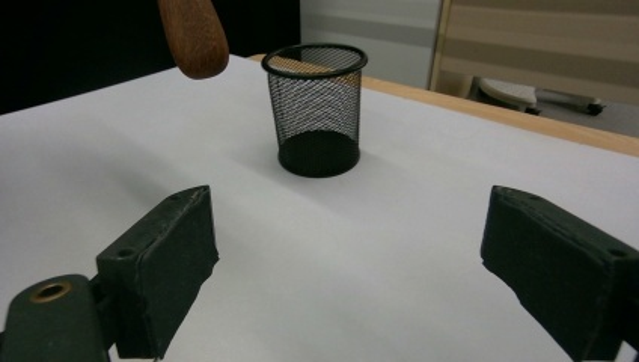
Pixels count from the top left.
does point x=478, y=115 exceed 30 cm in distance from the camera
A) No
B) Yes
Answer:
B)
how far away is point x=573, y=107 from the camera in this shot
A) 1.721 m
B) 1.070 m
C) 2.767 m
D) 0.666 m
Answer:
A)
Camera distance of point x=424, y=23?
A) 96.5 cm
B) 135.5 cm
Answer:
B)
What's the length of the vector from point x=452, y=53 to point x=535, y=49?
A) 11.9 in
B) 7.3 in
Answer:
A)
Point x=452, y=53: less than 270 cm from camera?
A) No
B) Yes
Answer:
B)
